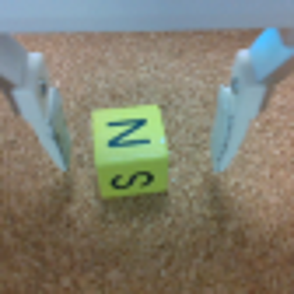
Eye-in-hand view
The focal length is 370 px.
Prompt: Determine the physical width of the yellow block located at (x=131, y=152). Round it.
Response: The real width of the yellow block located at (x=131, y=152) is roughly 3 centimetres.

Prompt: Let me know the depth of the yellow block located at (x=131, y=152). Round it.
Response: The estimated depth of the yellow block located at (x=131, y=152) from the camera is 17 centimetres.

